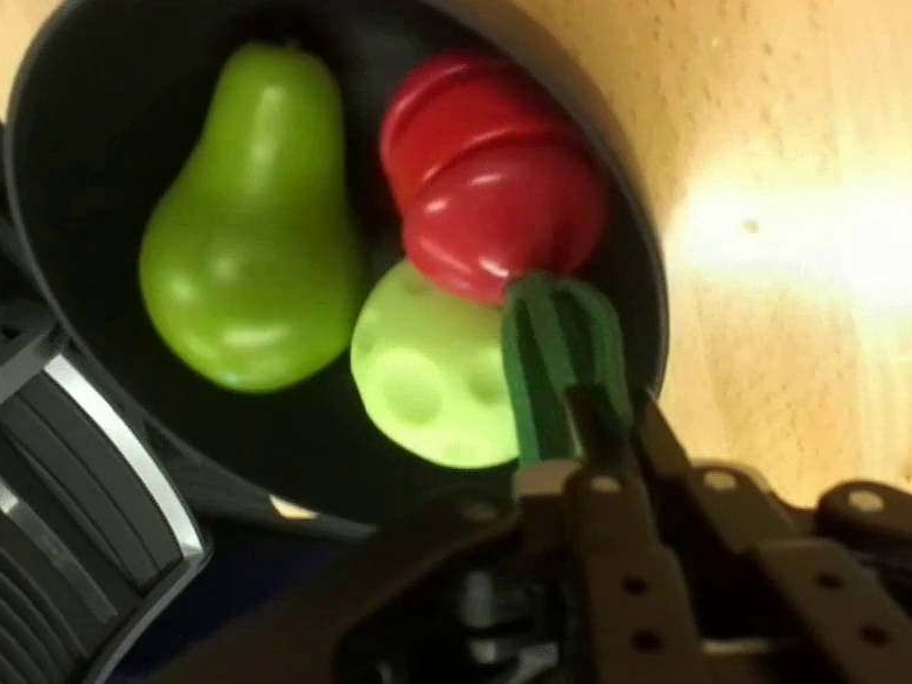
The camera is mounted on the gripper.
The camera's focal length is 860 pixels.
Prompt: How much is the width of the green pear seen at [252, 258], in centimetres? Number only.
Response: 5.4

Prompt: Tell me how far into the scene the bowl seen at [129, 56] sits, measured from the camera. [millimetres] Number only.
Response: 198

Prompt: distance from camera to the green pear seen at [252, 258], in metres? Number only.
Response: 0.219

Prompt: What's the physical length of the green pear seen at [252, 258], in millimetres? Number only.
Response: 84

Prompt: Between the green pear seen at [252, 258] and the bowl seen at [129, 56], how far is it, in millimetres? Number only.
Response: 53

